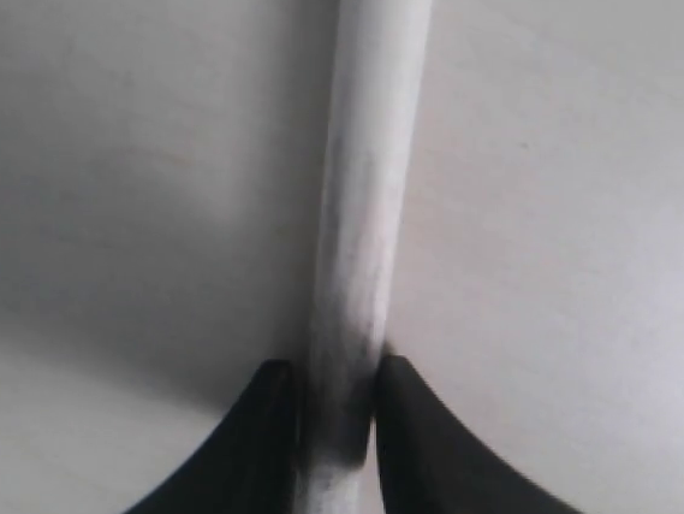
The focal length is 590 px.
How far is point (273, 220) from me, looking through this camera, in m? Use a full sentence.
The z-distance from the camera to point (273, 220) is 0.109 metres.
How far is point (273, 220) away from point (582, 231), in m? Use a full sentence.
A string stretched from point (273, 220) to point (582, 231) would measure 0.057 metres.
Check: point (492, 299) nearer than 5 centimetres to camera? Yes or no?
no
